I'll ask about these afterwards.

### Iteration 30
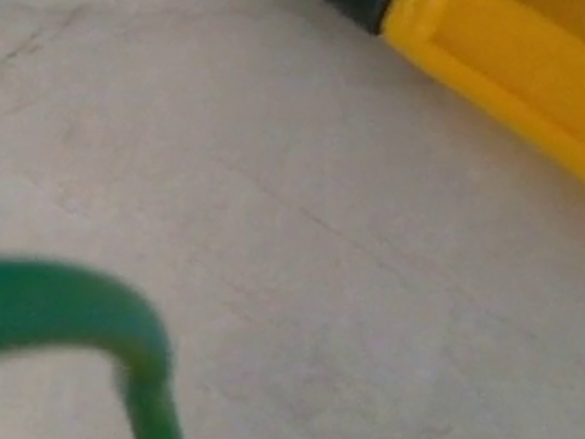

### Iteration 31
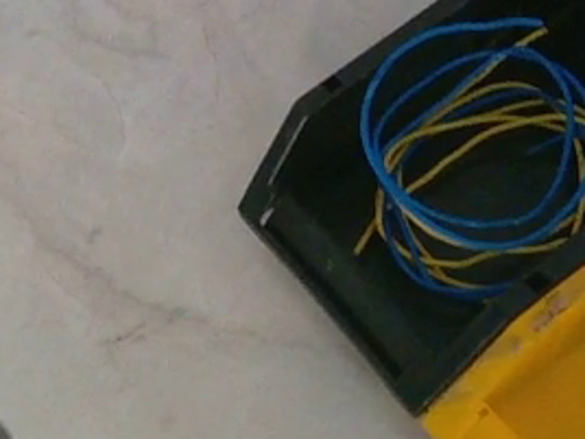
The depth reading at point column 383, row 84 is 37.3 cm.
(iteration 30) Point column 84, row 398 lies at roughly 25.8 cm from the camera.
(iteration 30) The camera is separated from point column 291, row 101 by 28.1 cm.
